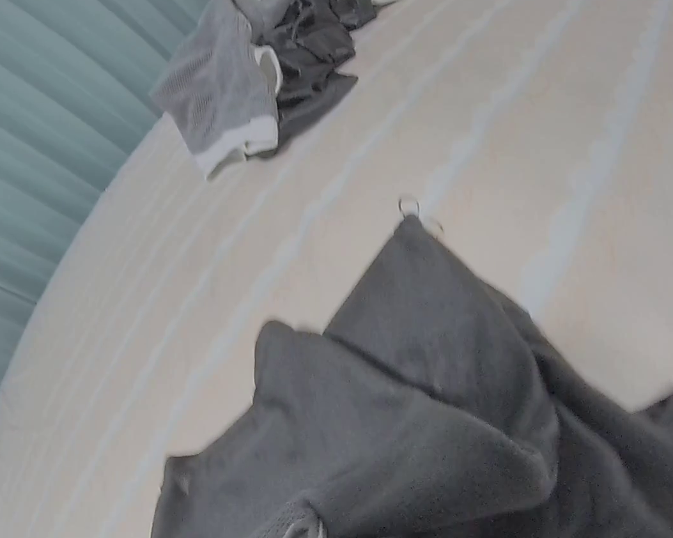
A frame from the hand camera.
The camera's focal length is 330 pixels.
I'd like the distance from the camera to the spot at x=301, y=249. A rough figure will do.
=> The spot at x=301, y=249 sits about 23 cm away.
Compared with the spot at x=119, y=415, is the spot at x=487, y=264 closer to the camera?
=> Yes
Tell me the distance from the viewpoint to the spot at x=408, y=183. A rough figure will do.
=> Looks like 21 cm.
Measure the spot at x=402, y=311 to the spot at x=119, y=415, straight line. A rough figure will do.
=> The distance is about 28 cm.
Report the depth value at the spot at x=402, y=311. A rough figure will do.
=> About 14 cm from the camera.
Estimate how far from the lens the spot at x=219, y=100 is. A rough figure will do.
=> It's 35 cm away.
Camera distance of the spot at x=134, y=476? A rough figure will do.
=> Maybe 20 cm.
